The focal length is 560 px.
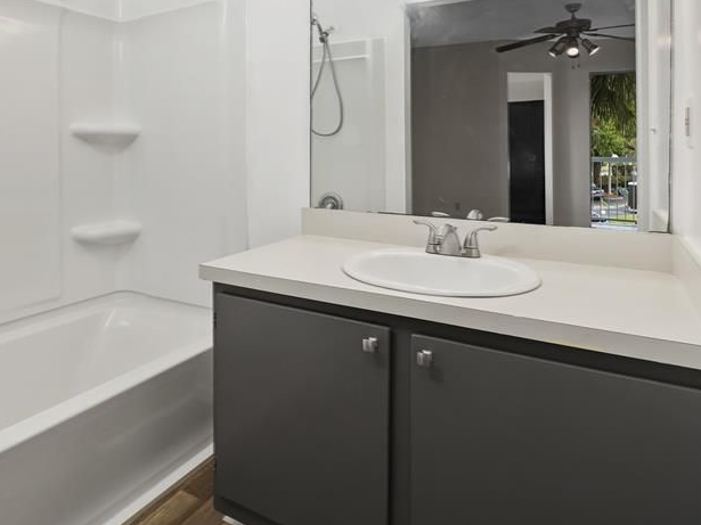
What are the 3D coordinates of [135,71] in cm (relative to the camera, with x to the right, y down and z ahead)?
(-103, -91, 250)

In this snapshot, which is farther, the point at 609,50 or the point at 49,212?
the point at 49,212

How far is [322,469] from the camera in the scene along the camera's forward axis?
1.44 metres

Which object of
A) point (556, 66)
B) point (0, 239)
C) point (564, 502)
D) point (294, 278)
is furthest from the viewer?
point (0, 239)

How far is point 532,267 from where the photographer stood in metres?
1.66

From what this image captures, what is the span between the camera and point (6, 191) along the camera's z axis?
2058 mm

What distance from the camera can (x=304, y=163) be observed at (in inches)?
85.2

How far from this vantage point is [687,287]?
4.41ft

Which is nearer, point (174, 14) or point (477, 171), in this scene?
point (477, 171)

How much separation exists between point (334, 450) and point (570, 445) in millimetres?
542

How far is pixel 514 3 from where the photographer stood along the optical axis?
5.66ft

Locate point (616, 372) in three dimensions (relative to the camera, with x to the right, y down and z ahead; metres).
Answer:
(0.47, 0.20, 1.11)

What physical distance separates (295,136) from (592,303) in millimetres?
1294

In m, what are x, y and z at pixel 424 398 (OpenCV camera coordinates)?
(0.16, 0.30, 1.29)

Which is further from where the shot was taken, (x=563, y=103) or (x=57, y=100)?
(x=57, y=100)

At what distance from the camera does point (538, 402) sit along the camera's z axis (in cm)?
117

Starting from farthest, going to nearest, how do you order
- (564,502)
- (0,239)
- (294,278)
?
(0,239) → (294,278) → (564,502)

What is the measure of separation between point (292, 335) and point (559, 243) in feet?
2.76

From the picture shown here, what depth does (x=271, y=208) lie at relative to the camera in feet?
7.42

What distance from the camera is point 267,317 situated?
1.47 metres

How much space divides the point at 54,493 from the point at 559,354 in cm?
136

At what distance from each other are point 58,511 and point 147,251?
4.36 ft

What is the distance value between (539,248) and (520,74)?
1.72 feet
